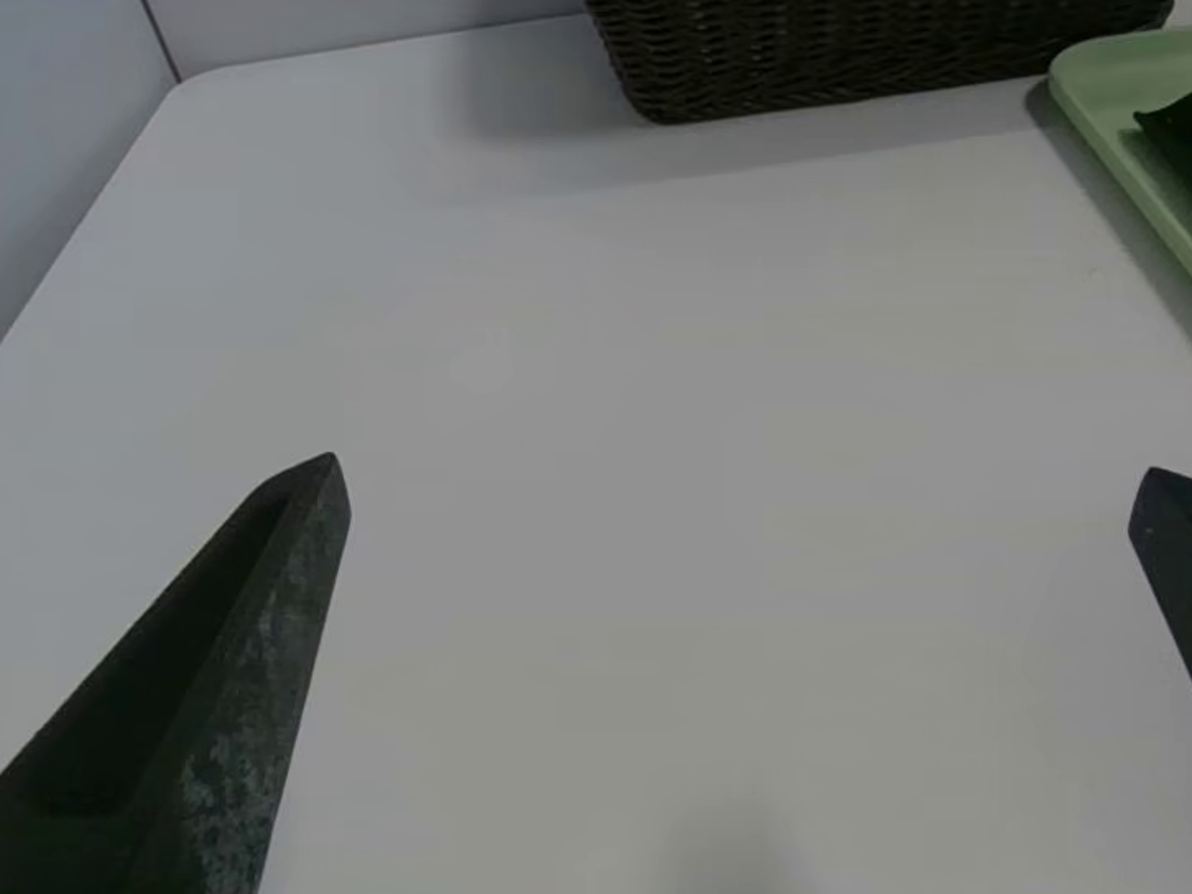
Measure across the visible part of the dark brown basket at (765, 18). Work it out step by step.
True span ≈ 23.7 cm
Opposite edges: (597, 24), (1155, 24)
Span in the image = 1155 − 597 = 558 px
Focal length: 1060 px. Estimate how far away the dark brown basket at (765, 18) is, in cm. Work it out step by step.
Depth = focal length × true span ÷ span in the image = 1060 × 23.7 ÷ 558 = 45.0 cm
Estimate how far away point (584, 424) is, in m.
0.326
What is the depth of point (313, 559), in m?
0.111
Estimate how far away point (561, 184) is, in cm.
44.0
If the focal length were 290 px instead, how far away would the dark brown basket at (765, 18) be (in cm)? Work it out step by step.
Depth = focal length × true span ÷ span in the image = 290 × 23.7 ÷ 558 = 12.3 cm
